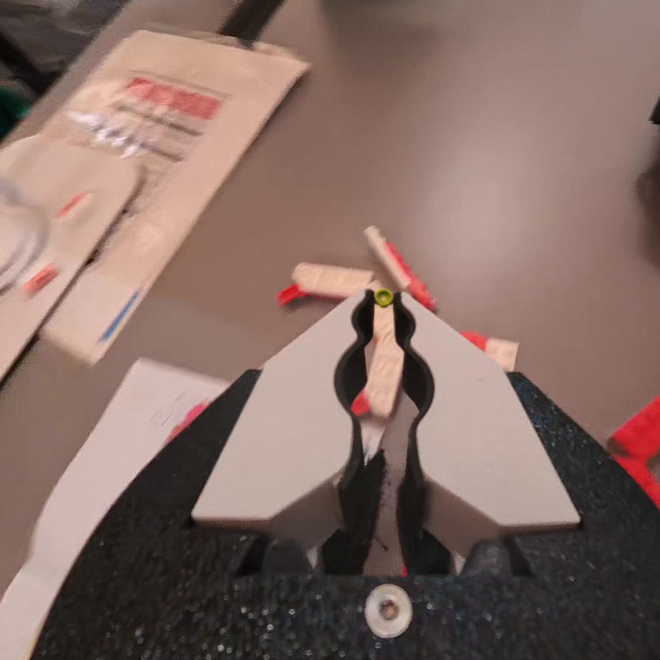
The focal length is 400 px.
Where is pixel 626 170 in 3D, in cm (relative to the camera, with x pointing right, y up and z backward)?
(18.0, 9.6, -21.7)

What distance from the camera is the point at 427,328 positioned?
0.108 m

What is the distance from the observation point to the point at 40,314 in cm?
30.9

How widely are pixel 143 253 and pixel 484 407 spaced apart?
0.950ft

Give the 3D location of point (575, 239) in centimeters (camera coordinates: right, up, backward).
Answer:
(14.3, 5.3, -21.2)

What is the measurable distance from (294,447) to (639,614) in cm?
5.8

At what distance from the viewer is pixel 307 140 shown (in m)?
0.305

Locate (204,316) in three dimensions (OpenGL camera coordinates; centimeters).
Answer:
(-7.9, 0.9, -27.2)

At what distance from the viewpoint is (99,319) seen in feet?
0.975

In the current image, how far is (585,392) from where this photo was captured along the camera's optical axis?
0.182 metres

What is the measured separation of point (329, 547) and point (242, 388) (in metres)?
0.137

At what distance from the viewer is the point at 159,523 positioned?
0.067 metres

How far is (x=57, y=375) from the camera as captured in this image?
0.949ft

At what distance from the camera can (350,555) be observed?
0.189 meters

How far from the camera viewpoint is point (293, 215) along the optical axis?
0.926 feet
